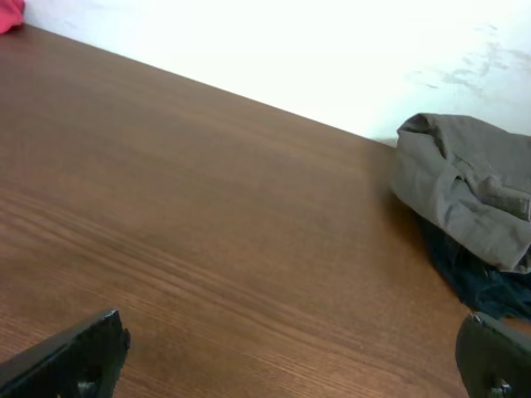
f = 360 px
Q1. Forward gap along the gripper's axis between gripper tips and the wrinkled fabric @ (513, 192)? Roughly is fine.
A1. The wrinkled fabric @ (513, 192): 10 inches.

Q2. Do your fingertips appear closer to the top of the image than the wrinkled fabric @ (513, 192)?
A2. No.

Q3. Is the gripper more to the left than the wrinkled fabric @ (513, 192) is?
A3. yes

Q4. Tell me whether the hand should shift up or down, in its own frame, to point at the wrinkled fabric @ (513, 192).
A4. Shift down.

